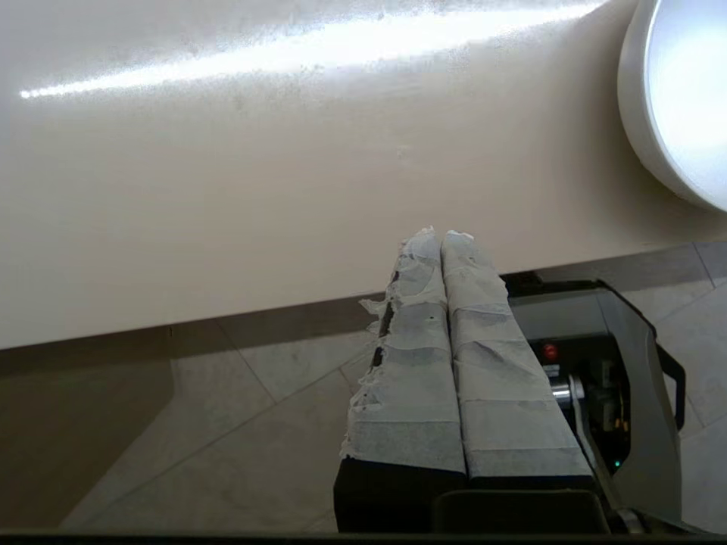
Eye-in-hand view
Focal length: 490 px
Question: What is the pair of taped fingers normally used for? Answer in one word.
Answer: Gripping

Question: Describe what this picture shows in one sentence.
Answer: A gripper with two fingers wrapped in worn, pale tape points toward a light, shiny surface with a white round object at its edge, above a tiled floor where part of a grey and black machine can be seen.

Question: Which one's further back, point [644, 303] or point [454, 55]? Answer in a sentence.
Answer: Point [644, 303] sits farther back.

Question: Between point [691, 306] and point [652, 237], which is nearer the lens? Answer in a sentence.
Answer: That's point [652, 237].

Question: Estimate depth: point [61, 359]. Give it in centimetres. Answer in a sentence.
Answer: It's roughly 80 cm from the lens.

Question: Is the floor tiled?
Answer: Yes, it is.

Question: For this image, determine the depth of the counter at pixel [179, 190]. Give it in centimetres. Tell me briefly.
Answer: Looks like 25 cm.

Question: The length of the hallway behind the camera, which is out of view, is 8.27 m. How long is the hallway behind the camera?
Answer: 8.27 m

